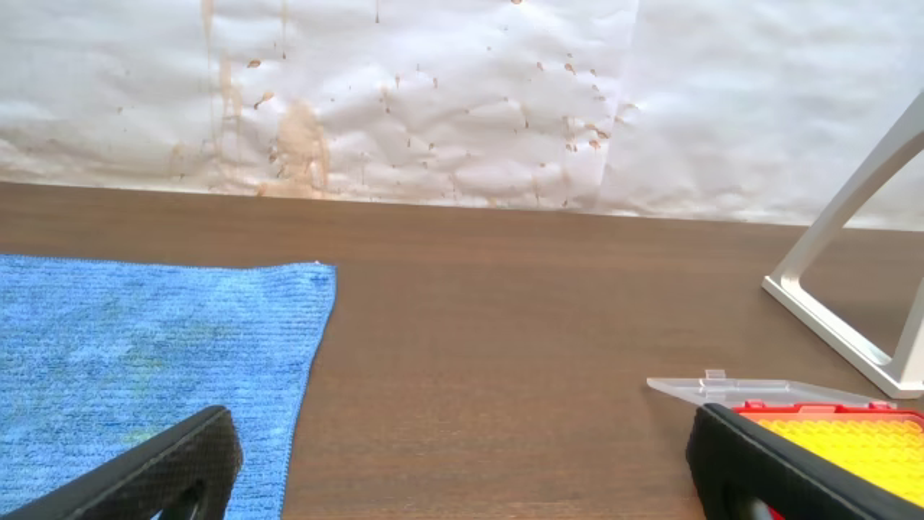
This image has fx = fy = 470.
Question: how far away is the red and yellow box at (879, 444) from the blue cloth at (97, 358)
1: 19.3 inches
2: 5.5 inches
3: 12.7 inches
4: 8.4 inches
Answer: 1

